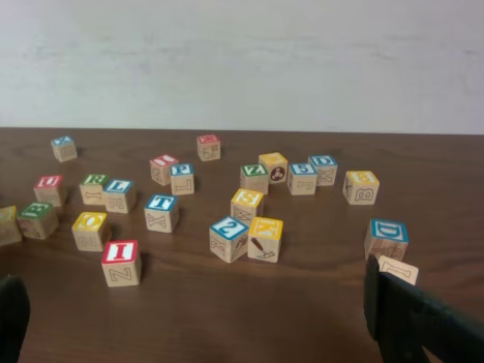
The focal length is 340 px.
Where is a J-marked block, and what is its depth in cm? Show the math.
Position in the image: (229, 232)
Edge pixels: (228, 216), (228, 262)
Apparent size = 262 - 216 = 46 px
Real size ≈ 4.5 cm
Distance from the camera = focal length * real size / apparent size = 340 * 4.5 / 46 = 33.3 cm
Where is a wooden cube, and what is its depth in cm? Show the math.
Position in the image: (120, 263)
Edge pixels: (120, 240), (122, 286)
Apparent size = sqrt((122 - 120)^2 + (286 - 240)^2) = 46 px
Real size ≈ 4.1 cm
Distance from the camera = focal length * real size / apparent size = 340 * 4.1 / 46 = 30.3 cm
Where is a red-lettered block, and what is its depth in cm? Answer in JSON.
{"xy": [49, 187], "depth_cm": 41.4}
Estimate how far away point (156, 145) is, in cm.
57.5
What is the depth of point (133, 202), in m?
0.417
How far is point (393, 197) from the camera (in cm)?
40.9
